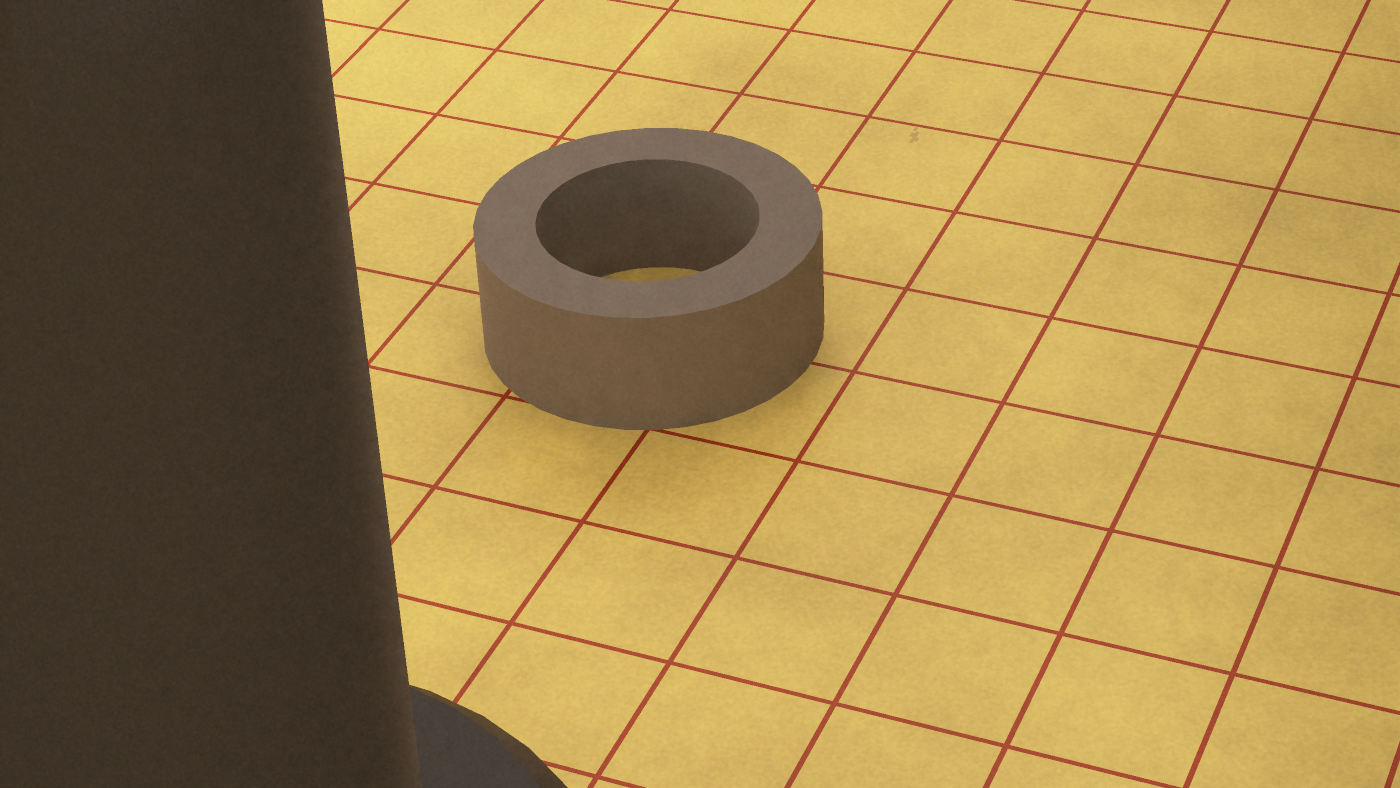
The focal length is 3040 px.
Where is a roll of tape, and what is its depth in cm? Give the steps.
Location: (659, 327)
Edges: (478, 282), (823, 275)
Apparent span = √((823 − 478)² + (282 − 275)²) = 345 px
Actual span ≈ 4.8 cm
Distance = focal length × actual span / apparent span = 3040 × 4.8 / 345 = 42.3 cm
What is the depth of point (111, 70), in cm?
22.1
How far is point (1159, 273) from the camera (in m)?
0.449
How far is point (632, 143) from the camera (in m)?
0.448
